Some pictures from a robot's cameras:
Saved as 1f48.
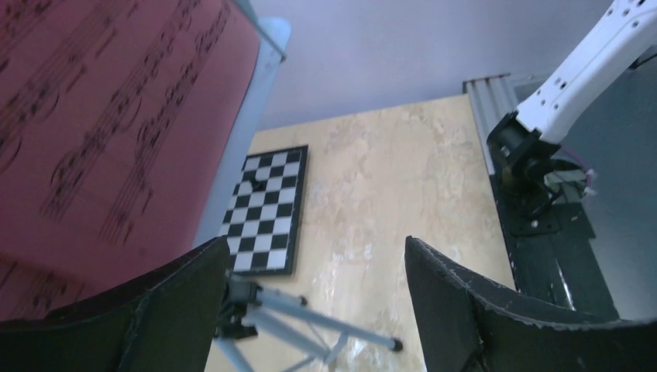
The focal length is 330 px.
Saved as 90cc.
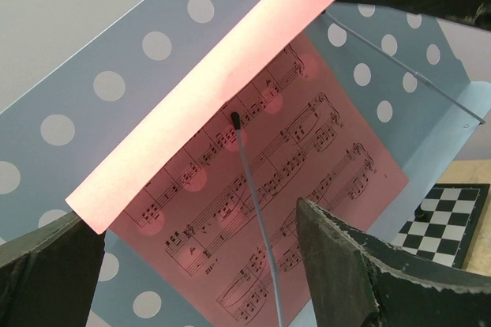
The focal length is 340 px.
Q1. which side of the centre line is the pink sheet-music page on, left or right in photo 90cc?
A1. right

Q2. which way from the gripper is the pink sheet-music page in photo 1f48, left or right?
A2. left

